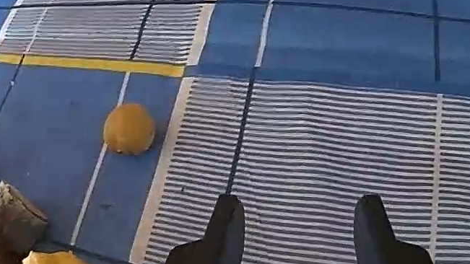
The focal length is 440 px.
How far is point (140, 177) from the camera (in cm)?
21.2
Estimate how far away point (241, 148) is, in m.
0.213
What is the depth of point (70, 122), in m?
0.234
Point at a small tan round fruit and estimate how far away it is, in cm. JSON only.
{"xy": [128, 130], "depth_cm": 20.6}
